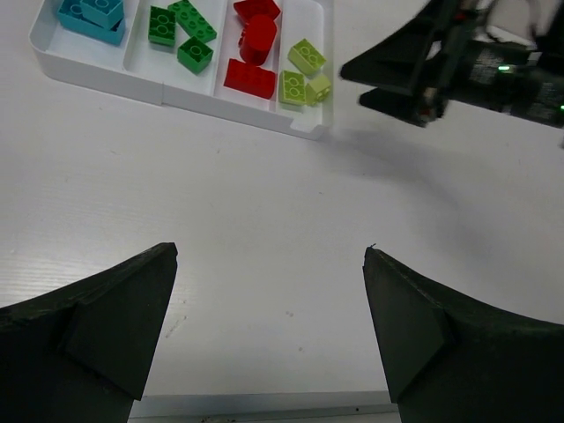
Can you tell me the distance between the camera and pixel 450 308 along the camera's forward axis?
0.261 feet

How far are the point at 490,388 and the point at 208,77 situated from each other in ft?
1.50

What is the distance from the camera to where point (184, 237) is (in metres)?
0.38

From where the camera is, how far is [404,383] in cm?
9.8

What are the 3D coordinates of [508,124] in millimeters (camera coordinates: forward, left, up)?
(642, -425, 169)

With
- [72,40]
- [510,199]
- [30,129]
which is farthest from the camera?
[510,199]

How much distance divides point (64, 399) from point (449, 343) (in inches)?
3.34

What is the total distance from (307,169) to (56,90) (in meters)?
0.30

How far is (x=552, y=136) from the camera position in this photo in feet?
2.23

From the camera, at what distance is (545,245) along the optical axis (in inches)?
22.73

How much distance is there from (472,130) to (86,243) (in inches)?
24.22

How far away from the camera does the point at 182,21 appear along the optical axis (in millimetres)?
447

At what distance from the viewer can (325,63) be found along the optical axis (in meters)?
0.52

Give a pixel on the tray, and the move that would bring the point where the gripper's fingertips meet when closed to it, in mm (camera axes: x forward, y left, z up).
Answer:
(176, 92), offset (247, 115, 157)

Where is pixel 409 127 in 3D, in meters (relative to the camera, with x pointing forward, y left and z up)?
(0.549, -0.203, 0.139)

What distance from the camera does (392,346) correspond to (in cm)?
10.9

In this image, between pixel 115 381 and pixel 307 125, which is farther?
pixel 307 125
